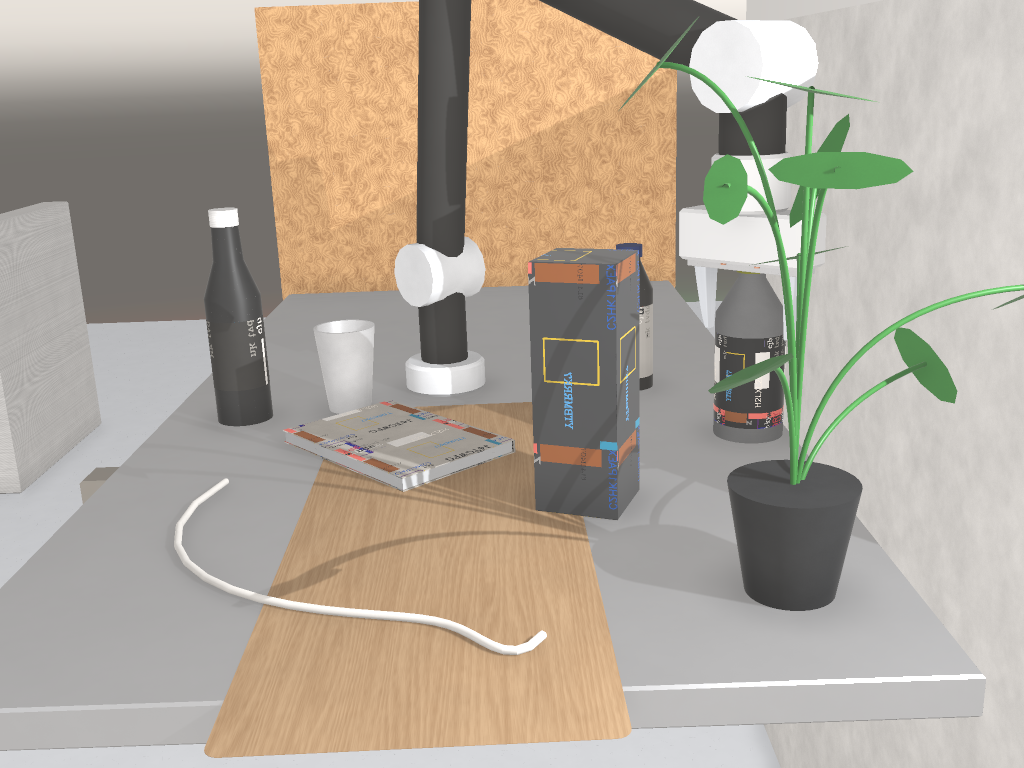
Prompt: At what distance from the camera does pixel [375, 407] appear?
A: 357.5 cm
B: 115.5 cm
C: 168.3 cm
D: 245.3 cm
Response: B

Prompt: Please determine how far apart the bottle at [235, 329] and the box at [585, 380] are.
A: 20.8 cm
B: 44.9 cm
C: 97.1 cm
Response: B

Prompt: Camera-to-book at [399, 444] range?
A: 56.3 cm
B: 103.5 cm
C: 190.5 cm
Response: B

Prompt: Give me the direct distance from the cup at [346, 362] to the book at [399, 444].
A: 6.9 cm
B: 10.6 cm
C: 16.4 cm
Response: C

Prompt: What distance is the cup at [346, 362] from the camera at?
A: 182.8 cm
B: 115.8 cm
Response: B

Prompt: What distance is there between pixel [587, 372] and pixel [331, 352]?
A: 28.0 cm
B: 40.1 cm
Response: B

